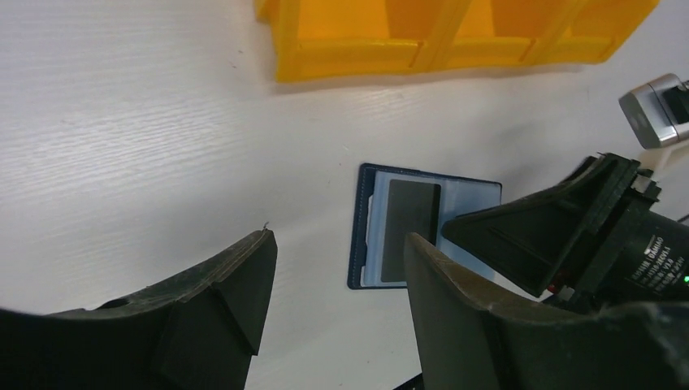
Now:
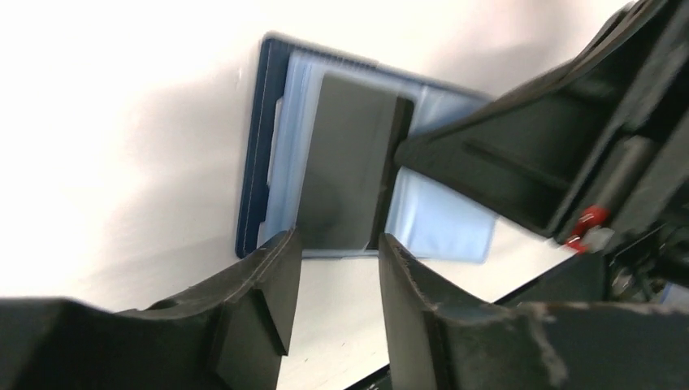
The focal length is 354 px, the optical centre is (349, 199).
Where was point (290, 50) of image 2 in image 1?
[375, 170]
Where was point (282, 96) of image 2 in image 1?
[372, 194]
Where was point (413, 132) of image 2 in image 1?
[446, 209]
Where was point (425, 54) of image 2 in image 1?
[449, 163]
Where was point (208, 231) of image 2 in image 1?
[332, 273]
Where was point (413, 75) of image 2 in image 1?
[443, 175]
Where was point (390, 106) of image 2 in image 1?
[431, 194]
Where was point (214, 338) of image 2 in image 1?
on the gripper
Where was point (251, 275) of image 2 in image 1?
on the gripper
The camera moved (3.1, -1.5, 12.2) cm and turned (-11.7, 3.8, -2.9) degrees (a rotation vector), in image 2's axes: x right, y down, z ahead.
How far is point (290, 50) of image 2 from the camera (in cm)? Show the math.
Same point in image 1: (375, 170)
Lens distortion: small
Corrected for the turn = (375, 170) rotated by (11.7, -3.8, 2.9) degrees = (355, 96)
Parallax in x = 355 - 290 = 65 px
Pixels from centre = 355 - 349 = 6 px
Depth = (focal length · move right - pixels from centre · move ahead) / parallax = (354 · 3.1 - 6 · 12.2) / 65 = (1097.4 - 73.2) / 65 = 1024.2 / 65 = 15.8 cm
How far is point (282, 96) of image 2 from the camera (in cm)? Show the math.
Same point in image 1: (372, 194)
Lens distortion: small
Corrected for the turn = (372, 194) rotated by (11.7, -3.8, 2.9) degrees = (351, 121)
Parallax in x = 351 - 282 = 69 px
Pixels from centre = 351 - 349 = 2 px
Depth = (focal length · move right - pixels from centre · move ahead) / parallax = (354 · 3.1 - 2 · 12.2) / 69 = (1097.4 - 24.4) / 69 = 1073 / 69 = 15.6 cm
